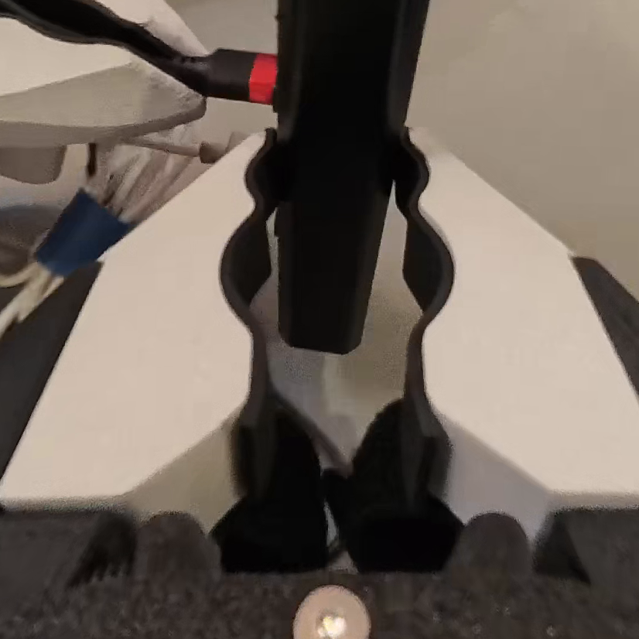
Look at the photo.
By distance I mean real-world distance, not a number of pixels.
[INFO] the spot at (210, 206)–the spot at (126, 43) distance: 6 cm
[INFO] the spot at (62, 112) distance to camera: 13 cm
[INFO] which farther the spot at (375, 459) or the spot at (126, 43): the spot at (375, 459)
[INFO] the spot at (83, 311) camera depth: 9 cm
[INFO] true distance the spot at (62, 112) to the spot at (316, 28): 7 cm
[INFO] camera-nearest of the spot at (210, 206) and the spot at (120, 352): the spot at (120, 352)
